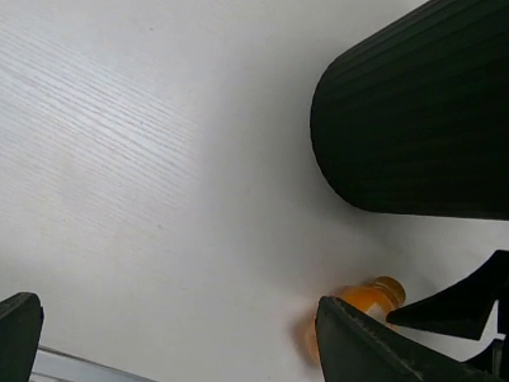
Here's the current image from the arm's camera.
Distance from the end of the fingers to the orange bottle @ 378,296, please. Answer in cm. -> Close to 38.2cm.
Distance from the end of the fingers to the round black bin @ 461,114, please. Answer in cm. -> Close to 29.4cm.
